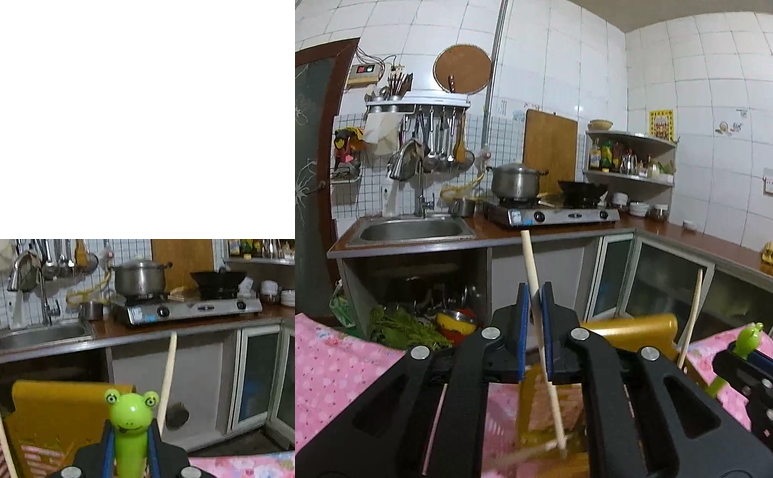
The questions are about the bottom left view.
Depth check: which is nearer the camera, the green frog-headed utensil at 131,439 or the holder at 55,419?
green frog-headed utensil

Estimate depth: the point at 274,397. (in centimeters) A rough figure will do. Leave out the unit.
132

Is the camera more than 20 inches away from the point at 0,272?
yes

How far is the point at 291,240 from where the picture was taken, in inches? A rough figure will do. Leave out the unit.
56

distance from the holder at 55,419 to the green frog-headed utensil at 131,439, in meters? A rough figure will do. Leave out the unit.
0.11

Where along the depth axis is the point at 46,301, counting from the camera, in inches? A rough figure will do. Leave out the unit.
47

